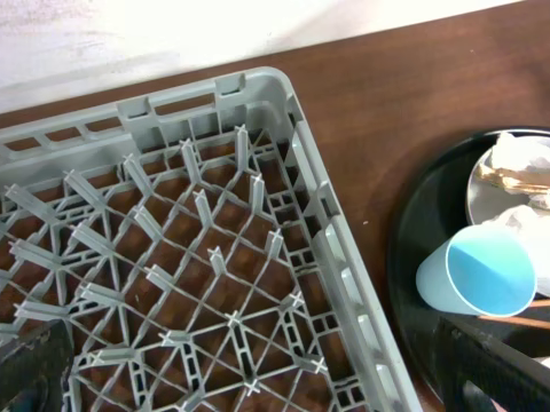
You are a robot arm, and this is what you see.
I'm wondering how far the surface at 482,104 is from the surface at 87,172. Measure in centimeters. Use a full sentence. The distance of the surface at 87,172 from the surface at 482,104 is about 50 cm.
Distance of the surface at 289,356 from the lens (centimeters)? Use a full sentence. From where the picture was taken, the surface at 289,356 is about 36 cm away.
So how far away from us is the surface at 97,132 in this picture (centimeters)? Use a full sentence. Relative to the camera, the surface at 97,132 sits at a depth of 37 cm.
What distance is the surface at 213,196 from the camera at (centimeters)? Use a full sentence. Relative to the camera, the surface at 213,196 sits at a depth of 41 cm.
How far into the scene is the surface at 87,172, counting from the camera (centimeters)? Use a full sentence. In camera coordinates, the surface at 87,172 has a depth of 41 cm.
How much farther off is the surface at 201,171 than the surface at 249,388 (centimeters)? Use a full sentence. Taking the surface at 249,388 as the reference, the surface at 201,171 is farther away by 8 cm.
